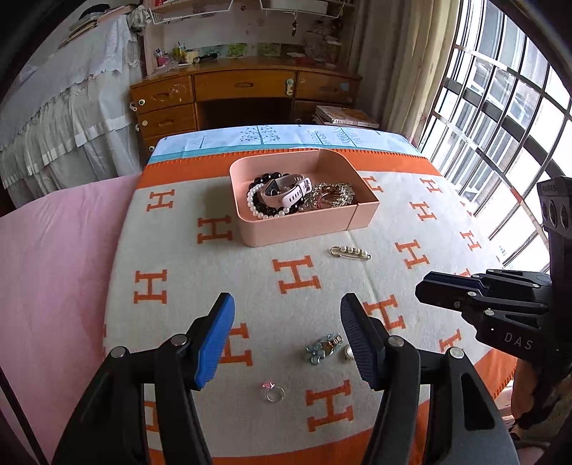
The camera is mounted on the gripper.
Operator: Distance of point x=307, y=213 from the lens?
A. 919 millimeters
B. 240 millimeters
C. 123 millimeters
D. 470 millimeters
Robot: B. 240 millimeters
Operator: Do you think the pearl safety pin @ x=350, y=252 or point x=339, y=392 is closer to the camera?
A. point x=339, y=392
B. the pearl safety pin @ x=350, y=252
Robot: A. point x=339, y=392
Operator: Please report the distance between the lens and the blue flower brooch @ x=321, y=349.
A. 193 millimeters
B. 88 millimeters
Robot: A. 193 millimeters
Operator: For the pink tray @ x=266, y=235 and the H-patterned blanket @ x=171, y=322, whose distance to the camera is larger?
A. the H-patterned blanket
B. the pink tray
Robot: B. the pink tray
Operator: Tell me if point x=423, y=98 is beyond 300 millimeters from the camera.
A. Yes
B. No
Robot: A. Yes
